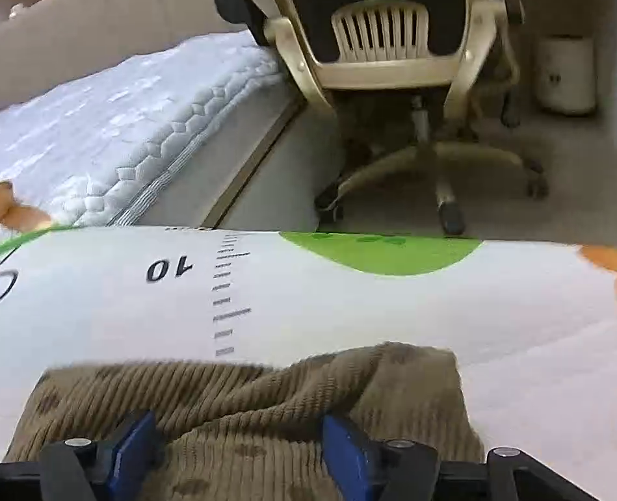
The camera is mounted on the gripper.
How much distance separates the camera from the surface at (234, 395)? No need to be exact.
14 cm, roughly.
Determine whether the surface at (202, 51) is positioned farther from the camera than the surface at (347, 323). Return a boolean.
True
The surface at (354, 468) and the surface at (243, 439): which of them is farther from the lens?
The surface at (243, 439).
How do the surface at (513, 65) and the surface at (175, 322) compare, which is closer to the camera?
The surface at (175, 322) is the nearer one.
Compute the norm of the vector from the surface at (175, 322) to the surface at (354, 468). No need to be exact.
About 17 cm apart.
